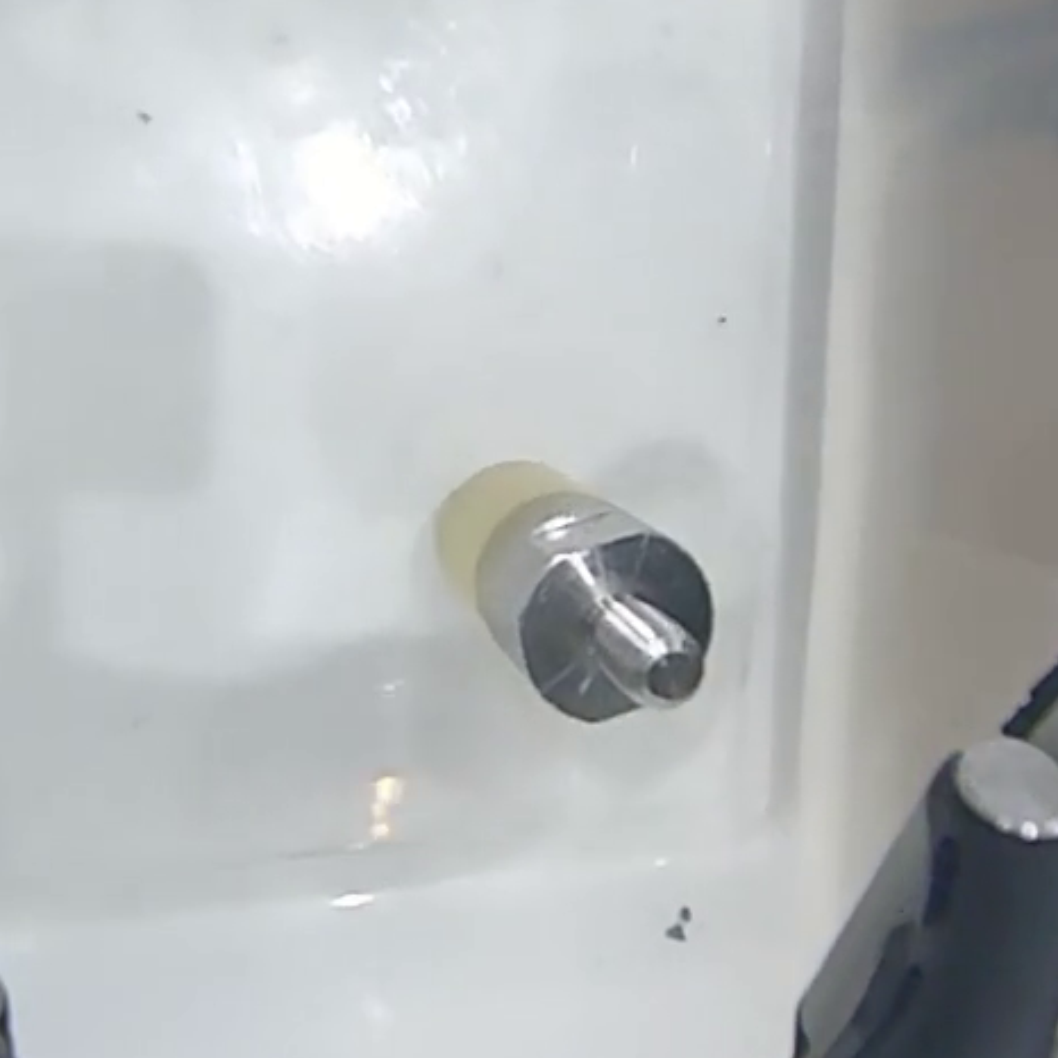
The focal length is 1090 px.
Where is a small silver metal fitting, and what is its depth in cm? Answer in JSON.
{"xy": [582, 614], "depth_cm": 12.8}
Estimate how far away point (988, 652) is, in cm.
14.7
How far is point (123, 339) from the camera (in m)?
0.16
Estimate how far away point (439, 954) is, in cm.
19.1
